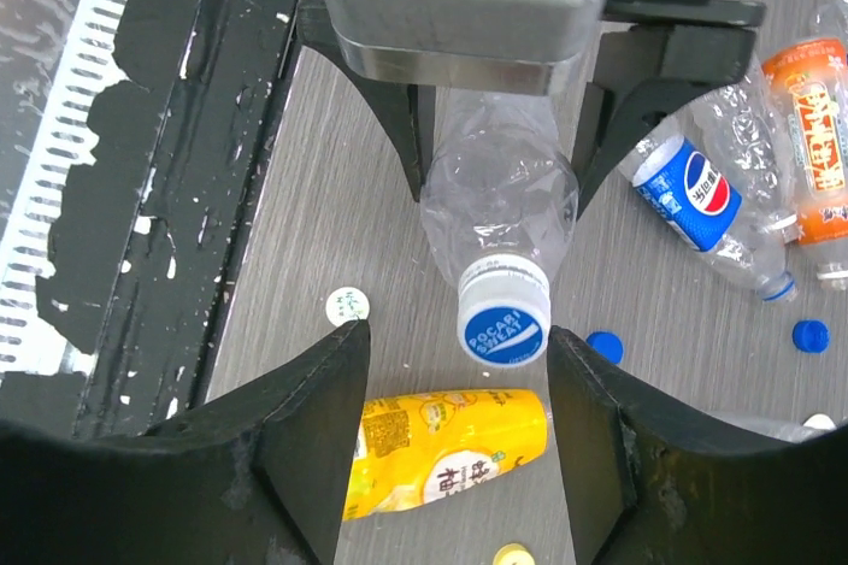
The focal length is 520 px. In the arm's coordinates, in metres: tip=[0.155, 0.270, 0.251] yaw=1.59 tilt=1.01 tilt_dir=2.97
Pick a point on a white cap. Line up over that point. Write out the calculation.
White cap: at (502, 324)
Spot straight below the gripper: (362, 332)
Gap right in the picture ≈ 0.017 m
Gap up in the picture ≈ 0.004 m
Picture right, in the arm's axes = (cos(yaw), sin(yaw)) = (cos(1.59), sin(1.59)) = (-0.019, 1.000)
Picture up, in the arm's axes = (-sin(yaw), cos(yaw)) = (-1.000, -0.019)
Move = gap right · picture right + gap up · picture up = 0.017 · (-0.019, 1.000) + 0.004 · (-1.000, -0.019) = (-0.004, 0.017) m
Target = tip + move = (0.155, 0.270) + (-0.004, 0.017) = (0.151, 0.287) m
Distance to move = √((-0.004)² + 0.017²) = 0.017 m
Lined up before moving (within 0.02 m)? 0.017 < 0.02, so yes
